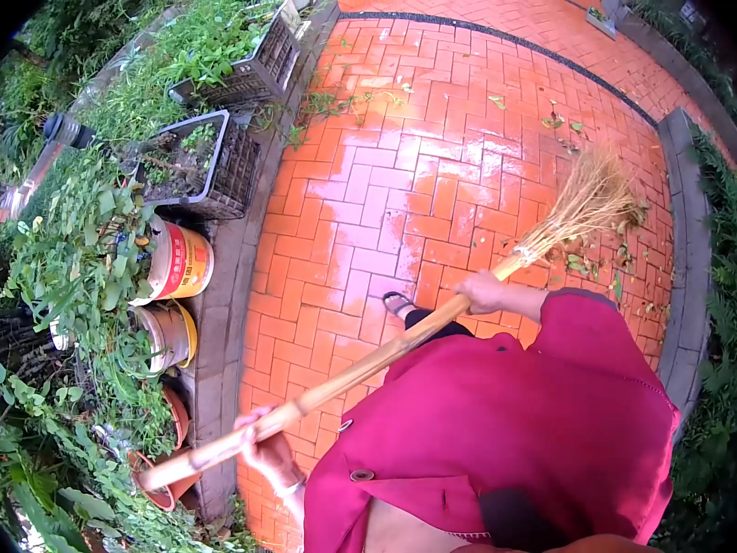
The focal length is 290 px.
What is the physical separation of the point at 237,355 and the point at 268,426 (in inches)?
43.86

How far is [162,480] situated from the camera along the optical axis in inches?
9.97

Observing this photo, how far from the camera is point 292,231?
4.244 feet

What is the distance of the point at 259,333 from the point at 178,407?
550 millimetres

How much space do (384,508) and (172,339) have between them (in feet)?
3.218

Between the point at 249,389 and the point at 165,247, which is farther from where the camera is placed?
the point at 249,389

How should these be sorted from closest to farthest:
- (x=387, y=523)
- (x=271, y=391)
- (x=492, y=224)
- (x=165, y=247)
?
(x=387, y=523) < (x=165, y=247) < (x=492, y=224) < (x=271, y=391)

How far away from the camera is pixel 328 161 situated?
50.66 inches

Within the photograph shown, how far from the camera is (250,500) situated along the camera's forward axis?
1.274m

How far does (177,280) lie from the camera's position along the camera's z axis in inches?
31.00

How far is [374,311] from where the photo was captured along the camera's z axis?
127.7 centimetres

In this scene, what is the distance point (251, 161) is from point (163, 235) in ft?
1.389

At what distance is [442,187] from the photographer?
1.199m

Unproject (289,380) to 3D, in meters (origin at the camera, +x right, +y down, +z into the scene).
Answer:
(-0.377, 0.490, 1.250)

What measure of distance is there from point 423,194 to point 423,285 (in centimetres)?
40.6

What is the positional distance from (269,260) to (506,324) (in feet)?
3.685

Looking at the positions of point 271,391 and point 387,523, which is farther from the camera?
point 271,391

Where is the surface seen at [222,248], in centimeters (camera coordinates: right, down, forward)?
(-60.8, -12.4, 106.9)

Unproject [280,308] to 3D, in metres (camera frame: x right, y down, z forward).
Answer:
(-0.416, 0.149, 1.291)

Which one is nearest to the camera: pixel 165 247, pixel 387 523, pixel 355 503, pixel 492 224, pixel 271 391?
pixel 387 523

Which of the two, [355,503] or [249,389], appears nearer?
[355,503]

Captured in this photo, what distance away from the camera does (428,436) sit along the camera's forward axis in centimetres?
19.4

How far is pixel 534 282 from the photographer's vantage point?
3.584ft
